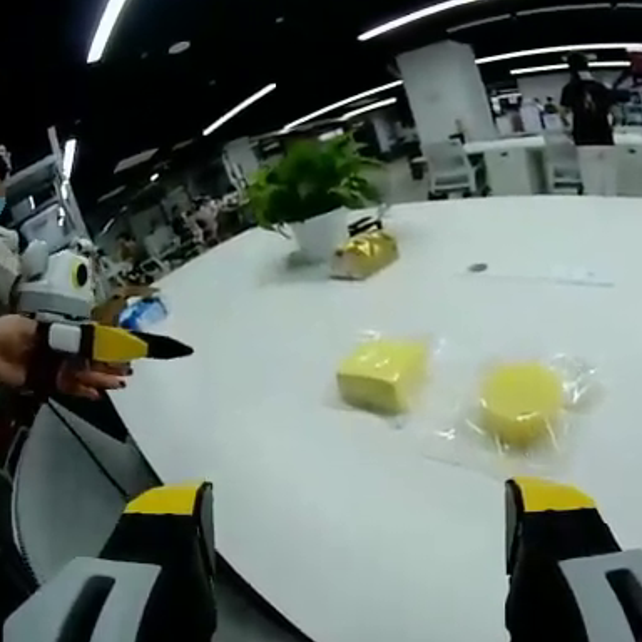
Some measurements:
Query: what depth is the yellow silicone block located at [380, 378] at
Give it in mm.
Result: 370mm
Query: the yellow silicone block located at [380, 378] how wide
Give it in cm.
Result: 9.6cm
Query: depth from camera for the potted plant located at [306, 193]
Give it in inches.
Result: 28.8in
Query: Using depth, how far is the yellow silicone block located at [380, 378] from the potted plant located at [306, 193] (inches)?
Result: 20.7in
